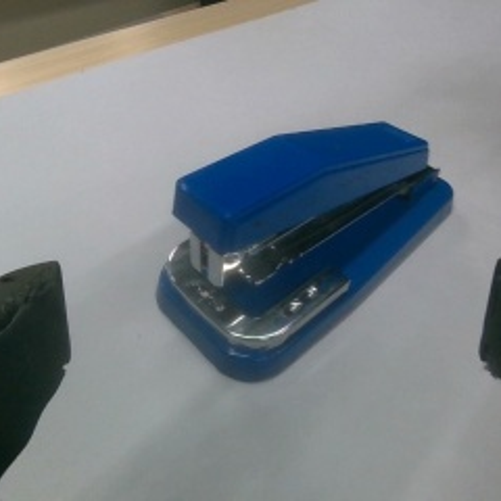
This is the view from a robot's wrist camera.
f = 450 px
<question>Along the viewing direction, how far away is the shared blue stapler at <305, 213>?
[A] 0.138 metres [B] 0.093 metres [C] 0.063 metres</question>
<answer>[A] 0.138 metres</answer>
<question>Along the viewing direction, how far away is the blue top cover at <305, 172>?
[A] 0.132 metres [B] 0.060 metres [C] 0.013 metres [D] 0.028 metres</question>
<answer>[A] 0.132 metres</answer>
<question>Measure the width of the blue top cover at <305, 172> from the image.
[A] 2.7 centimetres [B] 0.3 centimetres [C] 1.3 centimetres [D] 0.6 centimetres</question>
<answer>[A] 2.7 centimetres</answer>
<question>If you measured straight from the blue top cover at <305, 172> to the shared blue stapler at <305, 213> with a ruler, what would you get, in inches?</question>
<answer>0.5 inches</answer>
